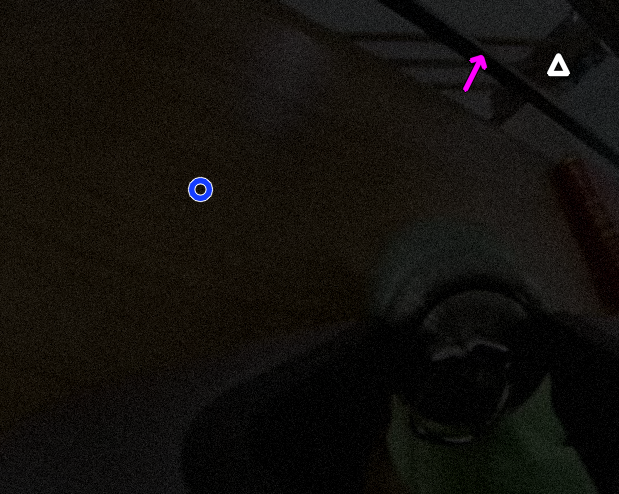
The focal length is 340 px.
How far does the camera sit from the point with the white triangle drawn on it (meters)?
1.508
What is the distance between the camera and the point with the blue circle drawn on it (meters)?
0.213
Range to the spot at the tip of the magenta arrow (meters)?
0.432
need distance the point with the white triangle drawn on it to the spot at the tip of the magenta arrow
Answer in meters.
1.833
